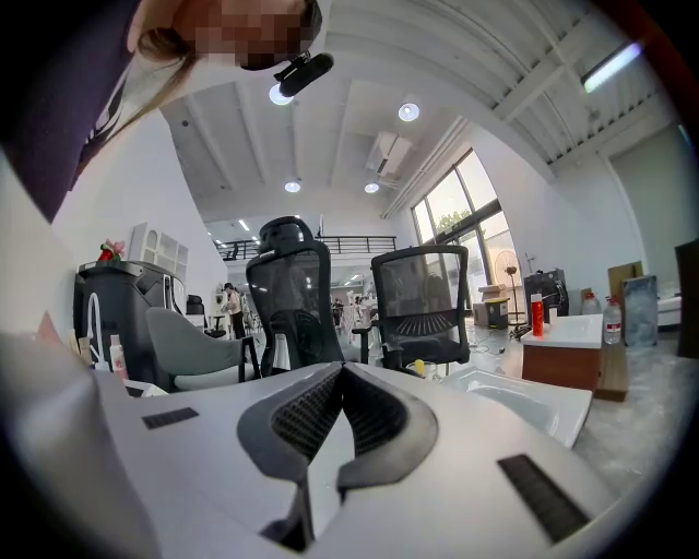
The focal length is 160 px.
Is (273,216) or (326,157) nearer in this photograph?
(326,157)

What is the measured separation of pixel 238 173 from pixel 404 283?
6.407 m

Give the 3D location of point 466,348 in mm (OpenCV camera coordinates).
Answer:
(616, 344, 710)

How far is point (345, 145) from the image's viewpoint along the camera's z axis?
163.23 inches

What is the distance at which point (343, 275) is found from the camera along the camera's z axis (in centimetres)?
577.3

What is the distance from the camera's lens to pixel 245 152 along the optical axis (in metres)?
3.728

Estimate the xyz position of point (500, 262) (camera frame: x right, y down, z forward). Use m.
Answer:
(3.369, -0.434, 2.848)

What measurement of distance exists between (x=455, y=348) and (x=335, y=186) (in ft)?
20.808

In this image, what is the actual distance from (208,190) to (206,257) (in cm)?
389.5

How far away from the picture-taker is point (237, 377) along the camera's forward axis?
62.6cm

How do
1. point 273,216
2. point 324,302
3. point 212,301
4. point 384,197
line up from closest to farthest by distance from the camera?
1. point 324,302
2. point 212,301
3. point 273,216
4. point 384,197

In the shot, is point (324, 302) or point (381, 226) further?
point (381, 226)

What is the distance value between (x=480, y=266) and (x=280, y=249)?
177.65 inches

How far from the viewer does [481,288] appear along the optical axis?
3.018 m

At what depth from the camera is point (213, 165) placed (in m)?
3.662

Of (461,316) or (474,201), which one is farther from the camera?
(474,201)

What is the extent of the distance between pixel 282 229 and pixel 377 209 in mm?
6079

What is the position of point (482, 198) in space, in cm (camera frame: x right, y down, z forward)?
(320.9, -200.7, 303.6)

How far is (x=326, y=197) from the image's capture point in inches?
218.86

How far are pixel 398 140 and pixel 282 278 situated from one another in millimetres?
4960

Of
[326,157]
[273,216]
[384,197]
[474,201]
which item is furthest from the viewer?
[384,197]

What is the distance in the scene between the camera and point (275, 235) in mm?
686

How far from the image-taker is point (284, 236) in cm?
68.6
